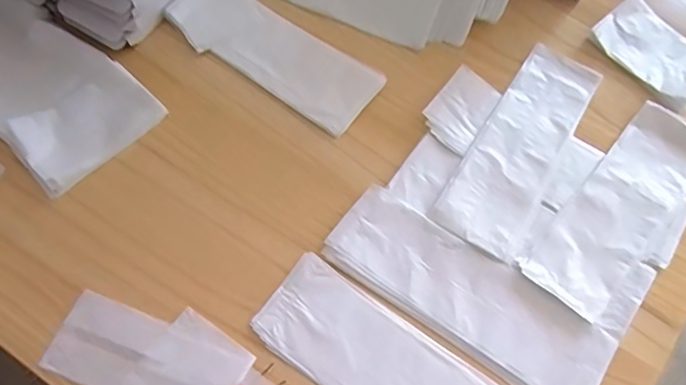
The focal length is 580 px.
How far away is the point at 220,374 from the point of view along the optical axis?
0.47 meters

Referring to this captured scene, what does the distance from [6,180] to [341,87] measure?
0.33 meters

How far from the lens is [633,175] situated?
570mm

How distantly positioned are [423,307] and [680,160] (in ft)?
0.99

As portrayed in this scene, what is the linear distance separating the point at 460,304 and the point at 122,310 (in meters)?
0.30

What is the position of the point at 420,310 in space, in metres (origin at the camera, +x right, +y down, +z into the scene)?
(0.069, 0.106, 0.513)

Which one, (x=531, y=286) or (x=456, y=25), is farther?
(x=456, y=25)

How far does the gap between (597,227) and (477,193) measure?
0.12 m

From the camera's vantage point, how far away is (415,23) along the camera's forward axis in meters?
0.62

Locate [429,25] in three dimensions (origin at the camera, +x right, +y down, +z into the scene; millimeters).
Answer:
(90, -172, 619)

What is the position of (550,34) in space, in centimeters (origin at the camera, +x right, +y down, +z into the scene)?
(22.2, -16.7, 63.5)

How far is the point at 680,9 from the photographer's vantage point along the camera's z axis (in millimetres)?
675

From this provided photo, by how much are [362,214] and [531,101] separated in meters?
0.22

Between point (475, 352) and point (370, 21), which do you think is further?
point (370, 21)

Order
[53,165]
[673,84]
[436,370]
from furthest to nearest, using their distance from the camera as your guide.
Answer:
[673,84], [53,165], [436,370]

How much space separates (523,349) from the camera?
0.49 metres

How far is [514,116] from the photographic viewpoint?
59.2cm

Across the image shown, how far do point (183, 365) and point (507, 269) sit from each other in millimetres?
294

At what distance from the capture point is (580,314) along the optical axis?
19.78 inches

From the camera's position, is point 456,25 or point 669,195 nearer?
point 669,195

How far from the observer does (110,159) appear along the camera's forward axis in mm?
552

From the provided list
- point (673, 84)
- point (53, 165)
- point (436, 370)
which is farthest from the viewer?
point (673, 84)

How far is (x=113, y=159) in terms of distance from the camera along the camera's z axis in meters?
0.55
